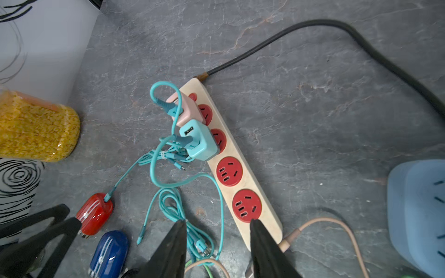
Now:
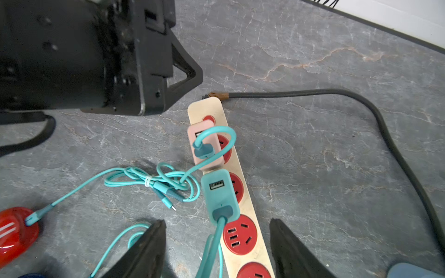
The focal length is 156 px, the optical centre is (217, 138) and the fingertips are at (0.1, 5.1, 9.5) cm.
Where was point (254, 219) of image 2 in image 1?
[238, 157]
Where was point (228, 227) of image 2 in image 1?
[219, 168]
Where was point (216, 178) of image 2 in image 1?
[187, 127]
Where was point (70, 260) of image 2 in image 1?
[132, 220]
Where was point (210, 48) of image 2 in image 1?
[189, 44]
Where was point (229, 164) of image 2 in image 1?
[212, 123]
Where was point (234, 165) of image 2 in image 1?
[215, 122]
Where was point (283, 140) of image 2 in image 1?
[259, 90]
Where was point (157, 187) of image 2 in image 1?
[168, 156]
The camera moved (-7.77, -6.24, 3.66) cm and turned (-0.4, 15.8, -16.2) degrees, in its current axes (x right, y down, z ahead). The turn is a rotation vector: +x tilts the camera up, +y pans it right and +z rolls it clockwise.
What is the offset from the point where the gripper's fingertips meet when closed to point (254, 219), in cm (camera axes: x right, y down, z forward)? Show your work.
In image 1: (238, 157)
Lens distortion: small
Corrected for the turn = (238, 157) rotated by (0.4, -15.8, 16.2) degrees = (189, 155)
Disparity in x = 189 − 254 = -65 px
Pixels from centre = 189 − 217 = -28 px
Depth = (focal length × move right − pixels from centre × move ahead) ÷ disparity = (156 × (-7.77) − (-28) × 3.66) ÷ (-65) = (-1212.12 − (-102.48)) ÷ (-65) = -1109.64 ÷ (-65) = 17.1 cm
Right of the camera ≈ 4.1 cm
Down from the camera ≈ 8.3 cm
From the fingertips = (right, down, depth) − fingertips = (4.1, 8.3, 17.1) − (0.1, 5.1, 9.5) = (4.0, 3.2, 7.6) cm
Between the fingers? no
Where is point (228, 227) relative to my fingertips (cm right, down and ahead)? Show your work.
In image 1: (219, 168)
Lens distortion: small
Corrected for the turn = (219, 168) rotated by (0.4, -15.8, 16.2) degrees = (167, 161)
Disparity in y = 161 − 227 = -66 px
Pixels from centre = 161 − 138 = 23 px
Depth = (focal length × move down − pixels from centre × move ahead) ÷ disparity = (156 × (-6.24) − 23 × 3.66) ÷ (-66) = (-973.44 − 84.18) ÷ (-66) = -1057.62 ÷ (-66) = 16.0 cm
Right of the camera ≈ 1.2 cm
Down from the camera ≈ 8.5 cm
From the fingertips = (right, down, depth) − fingertips = (1.2, 8.5, 16.0) − (0.1, 5.1, 9.5) = (1.1, 3.4, 6.5) cm
Between the fingers? no
